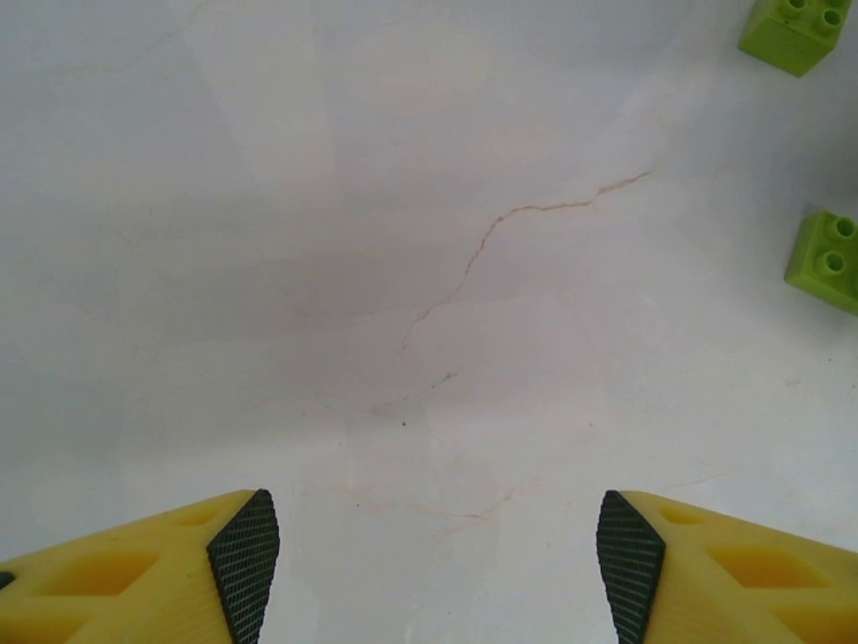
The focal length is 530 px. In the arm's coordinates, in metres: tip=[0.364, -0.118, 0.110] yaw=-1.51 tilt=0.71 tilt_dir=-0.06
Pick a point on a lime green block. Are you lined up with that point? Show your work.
Lime green block: pixel (791, 34)
Where the gripper would land, going straight down: (410, 488)
Error right in the image ≈ 0.159 m
Error up in the image ≈ 0.181 m
Image right, in the arm's axes = (cos(yaw), sin(yaw)) = (cos(-1.51), sin(-1.51)) = (0.061, -0.998)
Image up, in the arm's axes = (-sin(yaw), cos(yaw)) = (0.998, 0.061)
Move = error right × image right + error up × image up = 0.159 × (0.061, -0.998) + 0.181 × (0.998, 0.061) = (0.190, -0.148) m
New position = tip + move = (0.364, -0.118) + (0.190, -0.148) = (0.554, -0.266) m
Length of the move = √(0.190² + (-0.148)²) = 0.241 m
Lined up (within 0.02 m)? 0.241 ≥ 0.02, so no
